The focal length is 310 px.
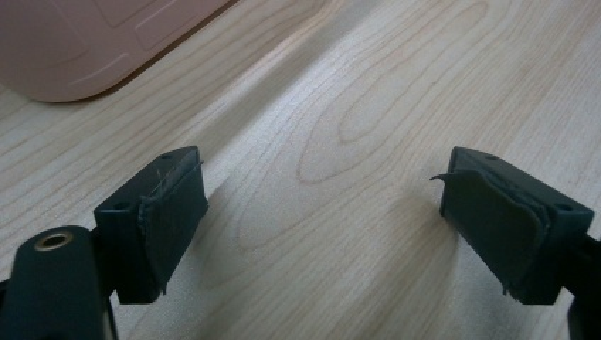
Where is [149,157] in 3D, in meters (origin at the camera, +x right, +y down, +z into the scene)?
(-0.055, -0.004, 0.111)

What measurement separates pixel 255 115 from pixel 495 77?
100mm

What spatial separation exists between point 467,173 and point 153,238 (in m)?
0.08

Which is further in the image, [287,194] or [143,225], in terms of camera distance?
[287,194]

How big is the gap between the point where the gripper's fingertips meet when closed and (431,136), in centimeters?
4.4

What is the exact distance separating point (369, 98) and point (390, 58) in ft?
0.08

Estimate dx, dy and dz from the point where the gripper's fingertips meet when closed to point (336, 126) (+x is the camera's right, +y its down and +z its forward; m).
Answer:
(0.004, -0.024, 0.003)

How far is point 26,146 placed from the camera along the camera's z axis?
112 millimetres

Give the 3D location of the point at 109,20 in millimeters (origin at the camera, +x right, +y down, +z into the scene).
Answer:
(-64, -50, 102)

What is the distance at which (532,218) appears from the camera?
60mm

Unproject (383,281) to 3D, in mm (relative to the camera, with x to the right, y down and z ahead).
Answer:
(25, 34, 94)

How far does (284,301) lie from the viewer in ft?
0.30

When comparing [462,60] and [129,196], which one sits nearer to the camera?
[129,196]

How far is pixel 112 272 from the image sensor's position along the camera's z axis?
2.51 inches

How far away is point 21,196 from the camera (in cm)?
10.5

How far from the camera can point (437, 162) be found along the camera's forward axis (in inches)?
4.35

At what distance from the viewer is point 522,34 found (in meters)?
0.14

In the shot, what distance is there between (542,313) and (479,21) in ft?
0.40

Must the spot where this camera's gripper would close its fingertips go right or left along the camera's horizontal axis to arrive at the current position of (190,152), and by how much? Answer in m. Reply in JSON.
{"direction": "left", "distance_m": 0.041}

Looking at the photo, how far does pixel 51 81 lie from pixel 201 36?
0.193 ft

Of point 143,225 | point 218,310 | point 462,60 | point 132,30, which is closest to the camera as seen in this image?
point 143,225

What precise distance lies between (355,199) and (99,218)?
0.07 meters

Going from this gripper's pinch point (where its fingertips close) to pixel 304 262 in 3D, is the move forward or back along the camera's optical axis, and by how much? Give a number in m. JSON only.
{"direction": "back", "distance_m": 0.018}

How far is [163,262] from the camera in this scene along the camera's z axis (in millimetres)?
69

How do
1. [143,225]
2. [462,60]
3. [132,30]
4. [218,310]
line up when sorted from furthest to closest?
[462,60] > [132,30] > [218,310] > [143,225]

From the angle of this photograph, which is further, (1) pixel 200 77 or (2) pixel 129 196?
(1) pixel 200 77

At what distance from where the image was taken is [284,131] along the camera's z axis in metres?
0.12
